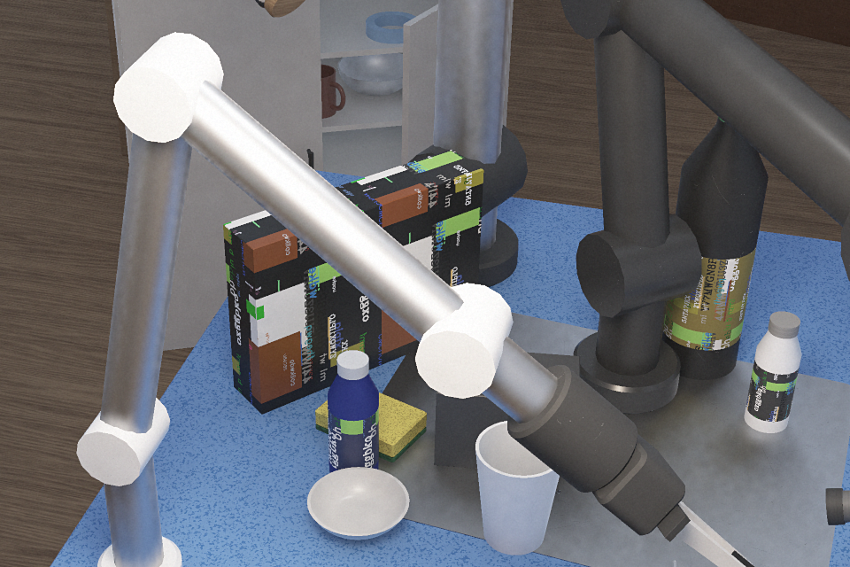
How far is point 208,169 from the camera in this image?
284.8cm

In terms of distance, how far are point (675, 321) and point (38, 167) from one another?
2.597 meters

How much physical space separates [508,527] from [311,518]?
0.194 meters

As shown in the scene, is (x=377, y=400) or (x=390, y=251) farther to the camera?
(x=377, y=400)

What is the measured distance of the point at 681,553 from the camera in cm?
131.2

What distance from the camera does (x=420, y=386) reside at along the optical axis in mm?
1518

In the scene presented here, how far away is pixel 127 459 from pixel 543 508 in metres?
0.378

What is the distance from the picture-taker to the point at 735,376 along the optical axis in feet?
5.065

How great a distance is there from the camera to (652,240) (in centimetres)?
140.4

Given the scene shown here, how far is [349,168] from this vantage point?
306.7 centimetres

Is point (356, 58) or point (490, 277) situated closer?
point (490, 277)

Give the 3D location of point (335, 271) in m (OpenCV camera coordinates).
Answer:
(-0.092, -0.012, 1.440)

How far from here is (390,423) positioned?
4.672 ft

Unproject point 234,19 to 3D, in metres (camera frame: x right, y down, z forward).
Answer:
(-0.364, -0.502, 2.690)

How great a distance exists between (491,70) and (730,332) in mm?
386

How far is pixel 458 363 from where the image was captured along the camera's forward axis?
955 mm

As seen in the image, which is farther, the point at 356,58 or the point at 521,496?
the point at 356,58
